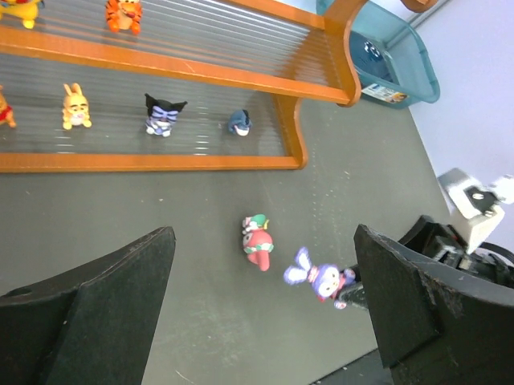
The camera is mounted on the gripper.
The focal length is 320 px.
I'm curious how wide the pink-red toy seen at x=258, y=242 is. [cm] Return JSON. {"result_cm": 4.1}
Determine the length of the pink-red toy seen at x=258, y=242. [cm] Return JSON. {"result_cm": 7.6}
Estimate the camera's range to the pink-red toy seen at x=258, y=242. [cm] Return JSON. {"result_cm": 42.1}
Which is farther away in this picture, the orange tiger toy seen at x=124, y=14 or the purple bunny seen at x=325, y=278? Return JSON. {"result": "purple bunny"}
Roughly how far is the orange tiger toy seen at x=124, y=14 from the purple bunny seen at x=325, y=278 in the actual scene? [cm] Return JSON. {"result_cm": 31.2}
